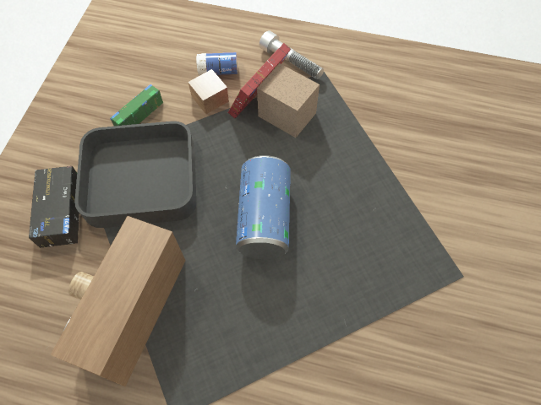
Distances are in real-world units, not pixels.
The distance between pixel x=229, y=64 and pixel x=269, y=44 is 7.5 cm.
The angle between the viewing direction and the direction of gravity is 27 deg.
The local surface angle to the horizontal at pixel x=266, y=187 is 6 deg.
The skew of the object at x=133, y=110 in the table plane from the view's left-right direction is 50 deg.
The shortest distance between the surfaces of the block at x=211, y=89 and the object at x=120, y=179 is 4.9 cm.
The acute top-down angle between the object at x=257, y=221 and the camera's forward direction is 3 deg.
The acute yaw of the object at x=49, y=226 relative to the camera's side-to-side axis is 83 deg.
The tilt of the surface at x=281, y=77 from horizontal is 0 deg.
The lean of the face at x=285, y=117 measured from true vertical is 0 deg.
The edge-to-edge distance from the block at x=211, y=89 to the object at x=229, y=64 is 0.9 cm.
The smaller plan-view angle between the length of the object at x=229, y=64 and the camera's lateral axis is 2 deg.
